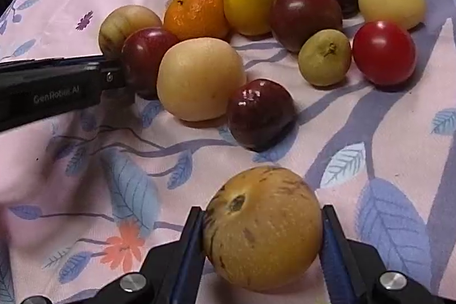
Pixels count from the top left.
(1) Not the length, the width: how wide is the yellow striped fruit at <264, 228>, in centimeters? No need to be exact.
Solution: 4 centimeters
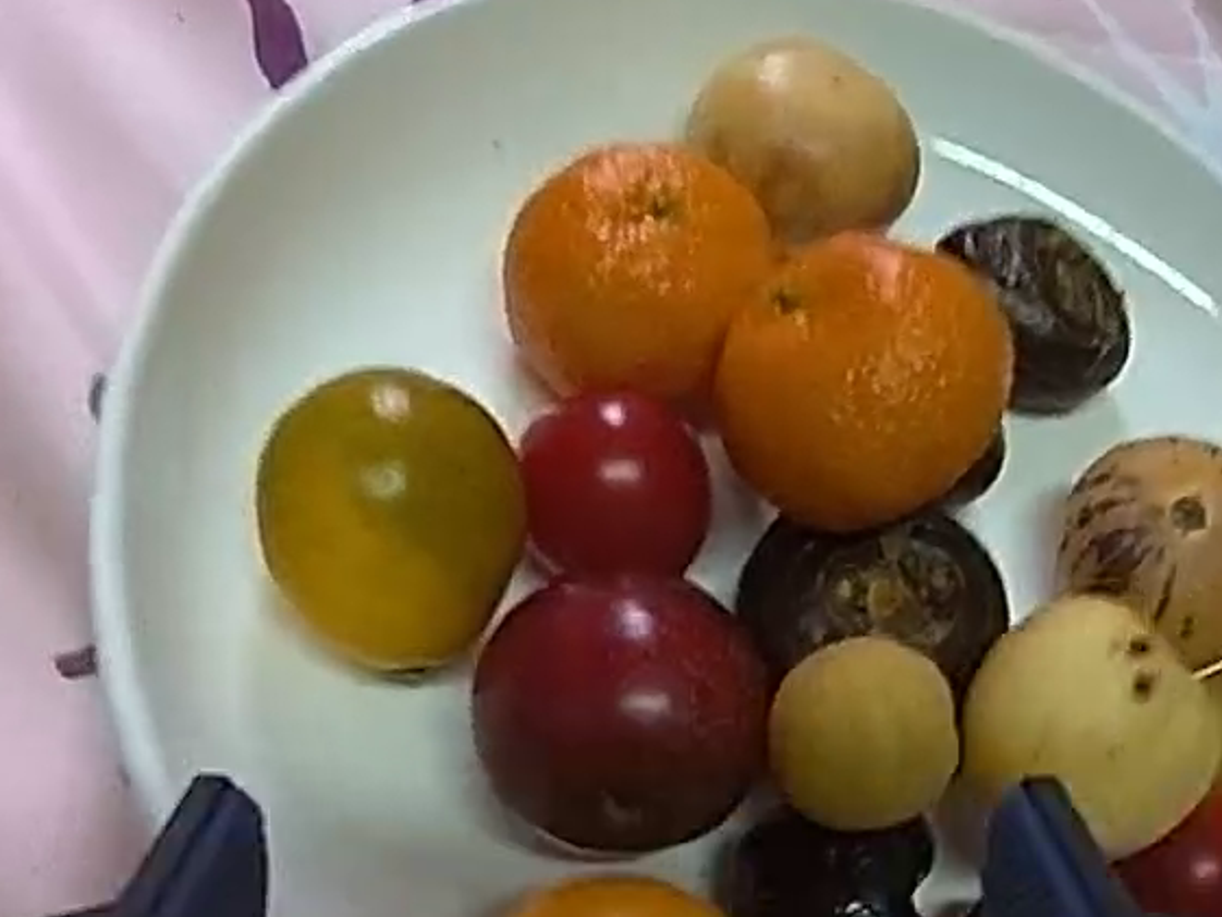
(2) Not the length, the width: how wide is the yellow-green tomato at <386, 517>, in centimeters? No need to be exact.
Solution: 4 centimeters
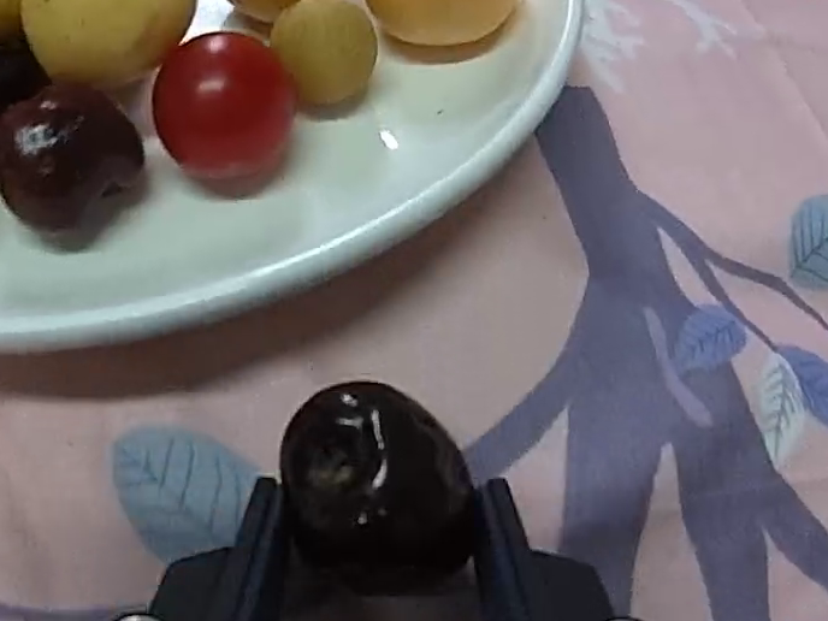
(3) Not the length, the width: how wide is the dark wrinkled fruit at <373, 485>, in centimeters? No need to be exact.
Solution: 3 centimeters
